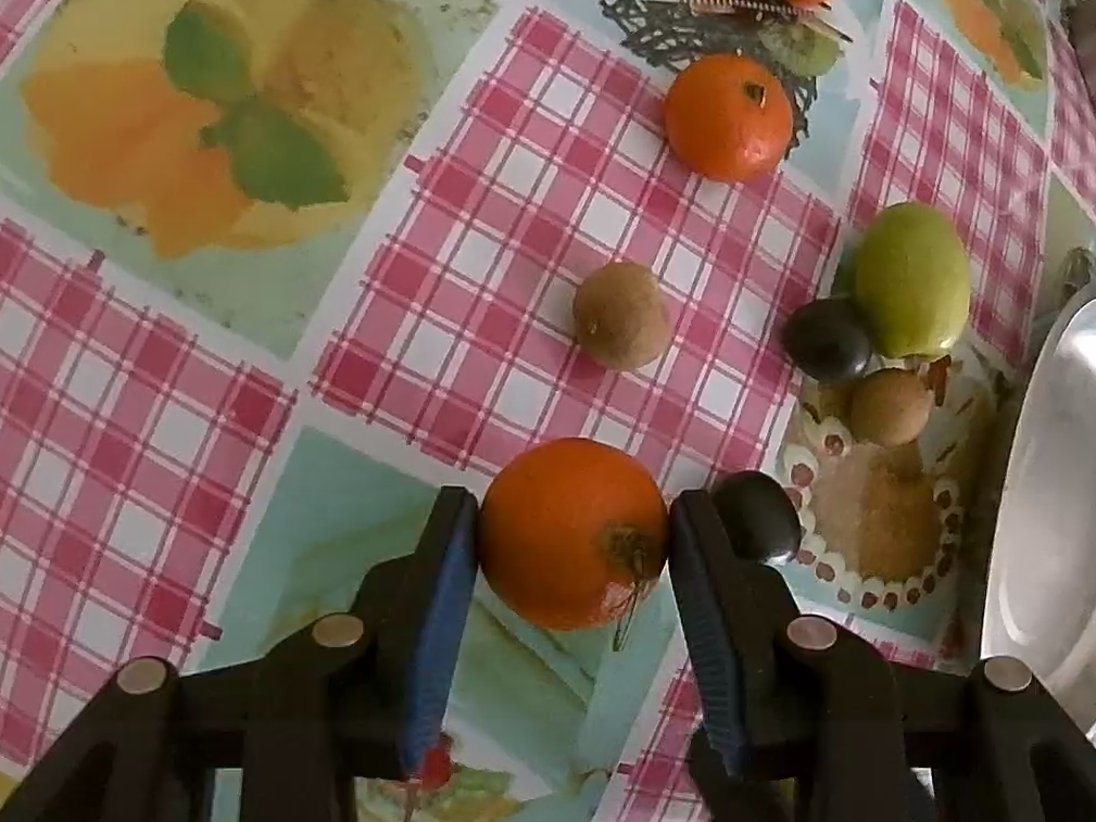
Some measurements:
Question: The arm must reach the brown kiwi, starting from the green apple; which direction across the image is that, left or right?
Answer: left

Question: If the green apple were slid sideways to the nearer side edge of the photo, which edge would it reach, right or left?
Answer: right

